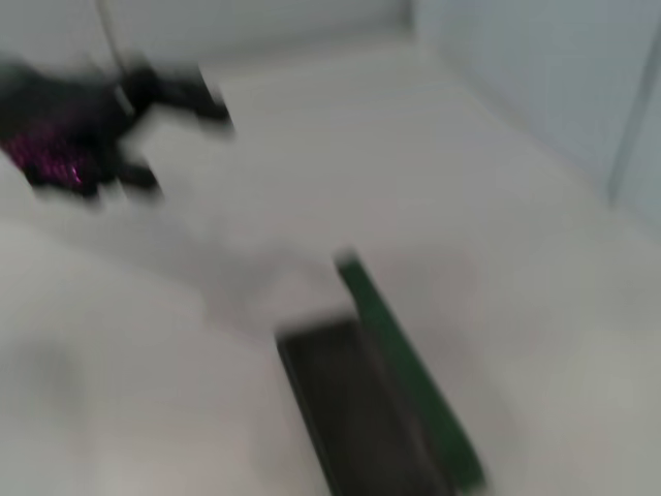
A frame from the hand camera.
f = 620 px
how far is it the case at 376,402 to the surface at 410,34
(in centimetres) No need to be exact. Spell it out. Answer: fifty-seven centimetres
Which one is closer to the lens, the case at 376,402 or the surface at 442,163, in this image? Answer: the case at 376,402
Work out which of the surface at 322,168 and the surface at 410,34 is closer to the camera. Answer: the surface at 322,168
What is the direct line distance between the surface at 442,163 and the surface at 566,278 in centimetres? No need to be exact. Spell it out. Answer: eighteen centimetres
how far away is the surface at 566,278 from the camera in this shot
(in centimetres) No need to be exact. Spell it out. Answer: fifty centimetres
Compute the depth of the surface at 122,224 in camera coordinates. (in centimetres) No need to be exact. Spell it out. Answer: fifty-five centimetres
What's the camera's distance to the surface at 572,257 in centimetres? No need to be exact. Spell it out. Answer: fifty-one centimetres
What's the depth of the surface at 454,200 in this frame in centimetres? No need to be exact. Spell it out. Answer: fifty-seven centimetres
